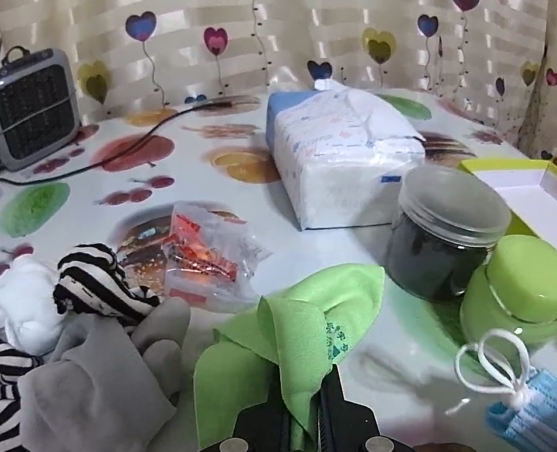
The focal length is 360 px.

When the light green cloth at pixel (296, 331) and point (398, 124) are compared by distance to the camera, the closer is the light green cloth at pixel (296, 331).
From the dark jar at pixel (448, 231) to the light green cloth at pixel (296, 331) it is 12 centimeters.
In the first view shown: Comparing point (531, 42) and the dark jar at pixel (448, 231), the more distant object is point (531, 42).
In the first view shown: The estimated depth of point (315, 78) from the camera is 62 centimeters.
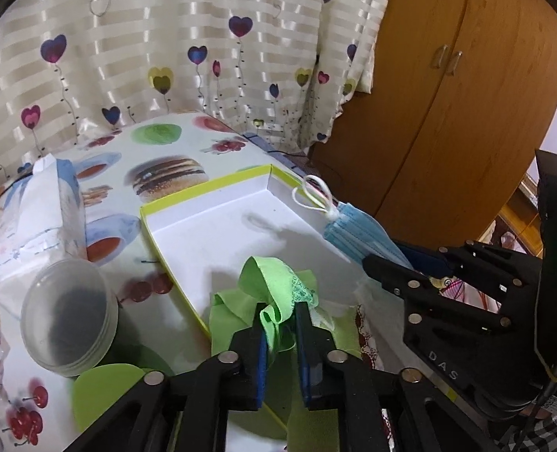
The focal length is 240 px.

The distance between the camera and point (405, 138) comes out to 74 centimeters.
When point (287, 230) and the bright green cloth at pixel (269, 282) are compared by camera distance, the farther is point (287, 230).
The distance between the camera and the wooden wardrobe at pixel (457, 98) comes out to 53 centimeters.
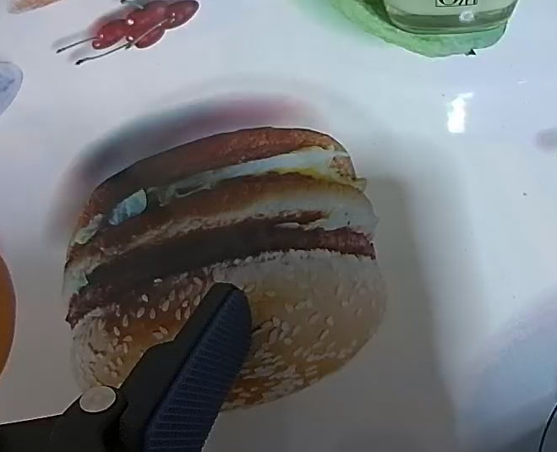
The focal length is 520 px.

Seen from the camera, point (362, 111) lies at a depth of 15 centimeters.
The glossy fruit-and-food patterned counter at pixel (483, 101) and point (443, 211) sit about 4 centimeters from each other.
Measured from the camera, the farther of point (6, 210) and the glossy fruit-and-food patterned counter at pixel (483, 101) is point (6, 210).
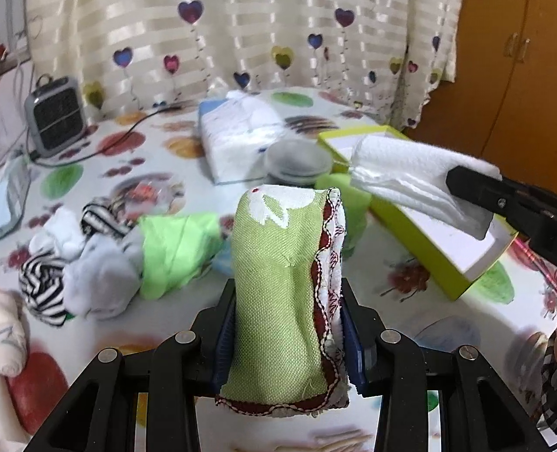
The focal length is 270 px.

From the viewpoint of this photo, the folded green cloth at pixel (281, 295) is 10 centimeters away.
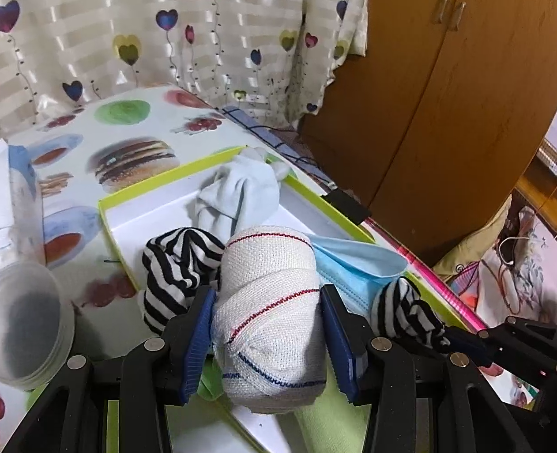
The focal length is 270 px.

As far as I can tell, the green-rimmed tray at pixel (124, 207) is 19 centimeters from the camera.
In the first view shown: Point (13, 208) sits 29 centimeters from the camera.
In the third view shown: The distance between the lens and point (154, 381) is 9 centimeters.
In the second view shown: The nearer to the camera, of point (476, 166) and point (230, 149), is point (230, 149).
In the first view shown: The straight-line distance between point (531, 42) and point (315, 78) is 60 centimeters.
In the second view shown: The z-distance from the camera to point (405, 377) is 6 centimeters.
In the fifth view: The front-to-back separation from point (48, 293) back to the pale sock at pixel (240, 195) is 9 centimeters.
